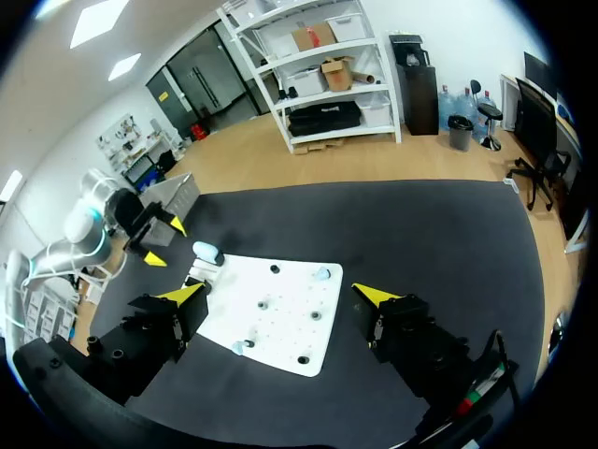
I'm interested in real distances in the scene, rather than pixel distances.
The Euclidean distance from point column 225, row 122 to point column 291, row 113 measures 2624 millimeters.
From the lens, point column 422, row 241 is about 241 millimeters away.
Comparing point column 155, row 85 with point column 149, row 213, the nearer to the camera is point column 149, row 213.
From the camera's viewpoint, the farther of point column 225, row 122 and point column 291, row 113 is point column 225, row 122.
The camera's distance to point column 160, row 284 comes out to 388 millimeters.
Point column 189, row 317 sits 76 millimeters from the camera.
